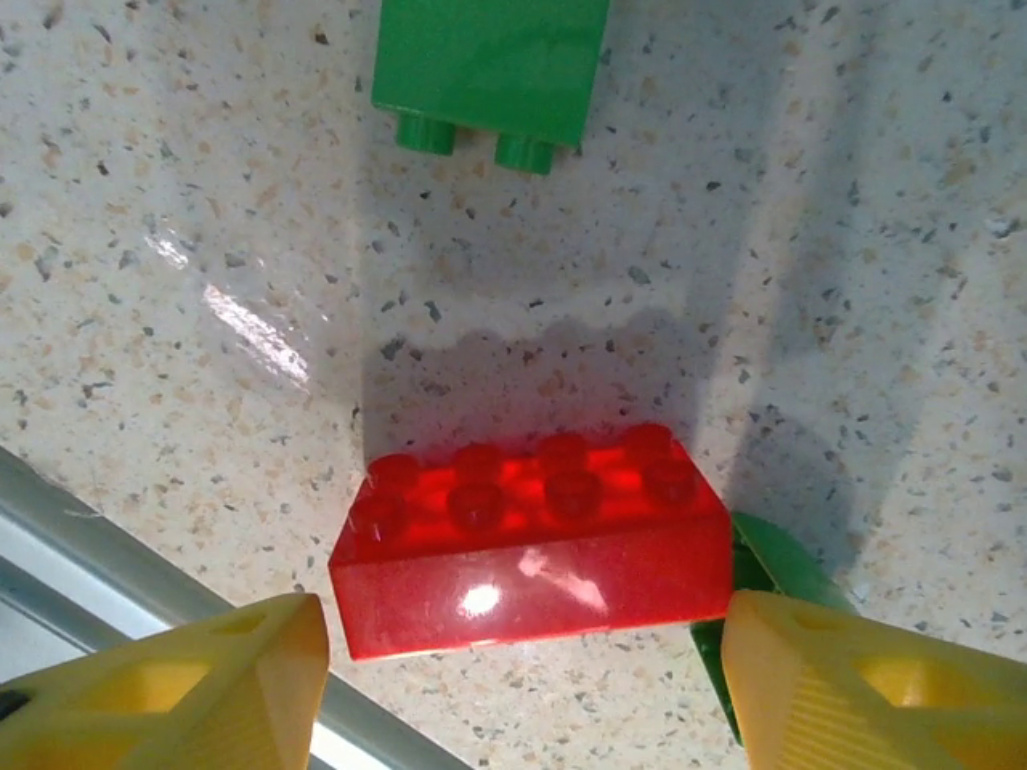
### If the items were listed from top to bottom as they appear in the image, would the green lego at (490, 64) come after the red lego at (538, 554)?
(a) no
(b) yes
a

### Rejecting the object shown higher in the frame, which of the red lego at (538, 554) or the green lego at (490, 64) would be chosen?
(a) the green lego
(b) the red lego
b

